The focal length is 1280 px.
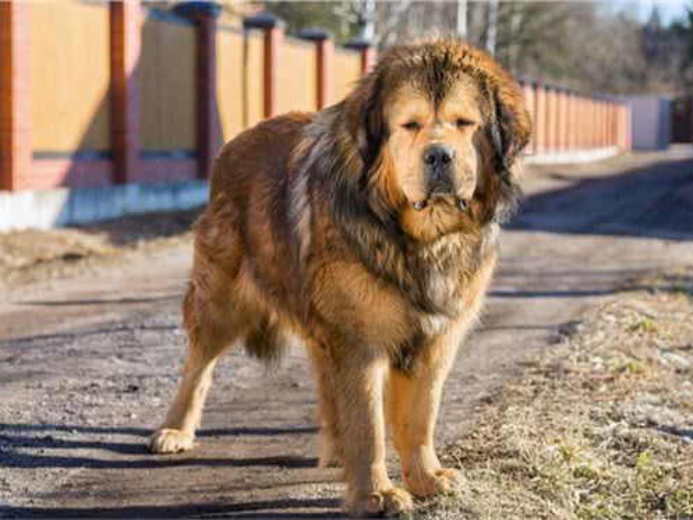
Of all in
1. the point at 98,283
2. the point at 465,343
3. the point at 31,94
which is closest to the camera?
the point at 465,343

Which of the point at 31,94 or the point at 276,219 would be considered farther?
the point at 31,94

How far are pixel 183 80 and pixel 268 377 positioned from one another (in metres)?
14.9

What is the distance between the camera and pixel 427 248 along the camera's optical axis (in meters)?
5.13

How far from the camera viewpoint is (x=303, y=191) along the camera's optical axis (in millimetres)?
5458

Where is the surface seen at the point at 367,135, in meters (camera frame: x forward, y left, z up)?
(5.09, -0.08, 0.49)

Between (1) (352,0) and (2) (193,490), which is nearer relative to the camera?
(2) (193,490)

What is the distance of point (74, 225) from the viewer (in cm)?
1765

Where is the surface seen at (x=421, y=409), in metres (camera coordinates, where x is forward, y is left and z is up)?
(5.49, -0.32, -0.64)

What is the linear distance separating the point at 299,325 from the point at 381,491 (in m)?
0.89

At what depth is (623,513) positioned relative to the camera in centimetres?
573

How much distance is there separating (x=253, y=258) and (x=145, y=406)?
1.72m

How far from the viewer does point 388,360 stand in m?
5.22

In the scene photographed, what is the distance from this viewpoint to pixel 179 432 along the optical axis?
6330 mm

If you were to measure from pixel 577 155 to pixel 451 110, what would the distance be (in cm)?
5083

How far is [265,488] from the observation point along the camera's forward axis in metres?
5.74

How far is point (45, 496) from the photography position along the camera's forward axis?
5.55 metres

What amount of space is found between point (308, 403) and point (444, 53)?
3.03 meters

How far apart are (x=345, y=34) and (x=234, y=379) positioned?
36510mm

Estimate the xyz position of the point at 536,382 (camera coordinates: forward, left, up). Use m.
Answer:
(8.08, -1.19, -0.77)

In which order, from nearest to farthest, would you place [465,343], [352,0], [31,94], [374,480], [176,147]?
[374,480] → [465,343] → [31,94] → [176,147] → [352,0]

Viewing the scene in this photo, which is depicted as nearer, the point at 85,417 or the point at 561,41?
the point at 85,417

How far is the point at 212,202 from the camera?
6369mm
